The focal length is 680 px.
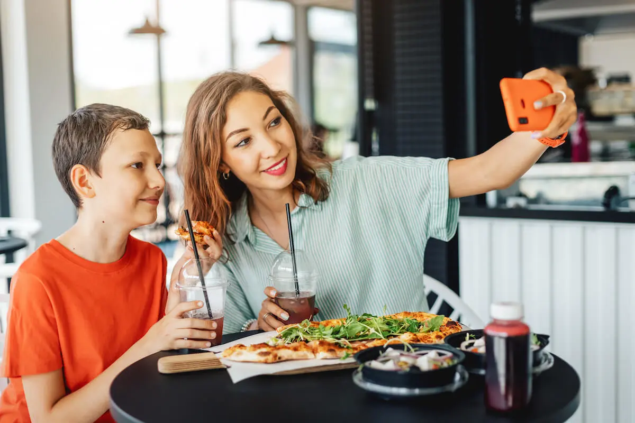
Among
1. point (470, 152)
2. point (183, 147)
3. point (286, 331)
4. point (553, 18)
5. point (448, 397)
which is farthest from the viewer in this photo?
point (553, 18)

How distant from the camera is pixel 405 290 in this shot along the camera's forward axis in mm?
1898

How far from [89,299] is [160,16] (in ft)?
21.4

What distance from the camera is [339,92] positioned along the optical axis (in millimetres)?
9617

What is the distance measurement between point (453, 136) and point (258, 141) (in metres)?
1.68

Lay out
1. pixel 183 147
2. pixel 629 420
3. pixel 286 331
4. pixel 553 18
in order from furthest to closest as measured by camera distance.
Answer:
pixel 553 18 → pixel 629 420 → pixel 183 147 → pixel 286 331

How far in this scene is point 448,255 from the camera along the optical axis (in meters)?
3.17

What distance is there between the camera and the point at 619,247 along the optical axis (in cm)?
258

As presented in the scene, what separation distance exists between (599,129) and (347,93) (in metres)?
4.87

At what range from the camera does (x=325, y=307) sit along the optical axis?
1.83 metres

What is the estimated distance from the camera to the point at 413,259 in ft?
6.30

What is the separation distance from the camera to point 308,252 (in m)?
1.86

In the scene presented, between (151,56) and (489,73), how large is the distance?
200 inches

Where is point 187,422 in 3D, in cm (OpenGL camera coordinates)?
(-19, -31, -101)

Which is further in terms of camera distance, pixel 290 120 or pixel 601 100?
pixel 601 100

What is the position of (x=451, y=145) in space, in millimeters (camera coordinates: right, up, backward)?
(622, 309, -3184)

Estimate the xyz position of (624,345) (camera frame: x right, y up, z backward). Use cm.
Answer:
(116, -50, -258)

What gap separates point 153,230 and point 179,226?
562 cm

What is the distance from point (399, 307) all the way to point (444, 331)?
553mm

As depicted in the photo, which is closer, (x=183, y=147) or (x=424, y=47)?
(x=183, y=147)

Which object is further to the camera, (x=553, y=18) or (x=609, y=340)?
(x=553, y=18)

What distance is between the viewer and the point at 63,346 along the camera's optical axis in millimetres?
1403

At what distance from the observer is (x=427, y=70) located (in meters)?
3.20
